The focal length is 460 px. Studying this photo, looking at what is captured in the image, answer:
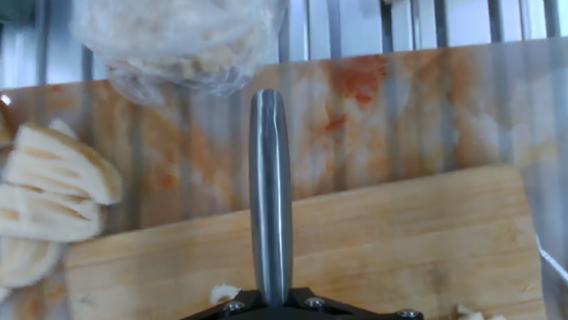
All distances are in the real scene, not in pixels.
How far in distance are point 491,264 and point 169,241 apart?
22.9 cm

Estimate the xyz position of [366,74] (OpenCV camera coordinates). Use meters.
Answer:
(0.064, -0.065, 0.358)

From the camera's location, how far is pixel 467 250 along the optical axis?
0.32m

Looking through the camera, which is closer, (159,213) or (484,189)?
(484,189)

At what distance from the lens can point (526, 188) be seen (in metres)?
0.34

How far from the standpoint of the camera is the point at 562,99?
0.34 metres

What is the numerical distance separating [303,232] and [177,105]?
144mm

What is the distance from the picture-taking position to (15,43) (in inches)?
15.38

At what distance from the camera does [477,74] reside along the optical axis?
350 mm

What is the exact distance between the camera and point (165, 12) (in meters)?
0.31

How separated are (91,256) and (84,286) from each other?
0.076ft

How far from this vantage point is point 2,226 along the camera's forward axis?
0.31 m

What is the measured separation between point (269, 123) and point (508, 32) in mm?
271

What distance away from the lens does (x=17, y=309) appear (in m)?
0.36

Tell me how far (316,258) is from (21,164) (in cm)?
21.8

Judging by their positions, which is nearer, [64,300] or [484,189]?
[484,189]

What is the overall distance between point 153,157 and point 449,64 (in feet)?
0.79

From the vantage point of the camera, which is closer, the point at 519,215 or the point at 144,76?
the point at 519,215

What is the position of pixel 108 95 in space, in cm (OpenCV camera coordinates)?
(-14.3, -5.2, 37.5)

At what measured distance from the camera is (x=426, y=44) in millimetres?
358

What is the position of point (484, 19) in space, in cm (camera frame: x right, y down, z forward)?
(15.2, -10.6, 35.6)
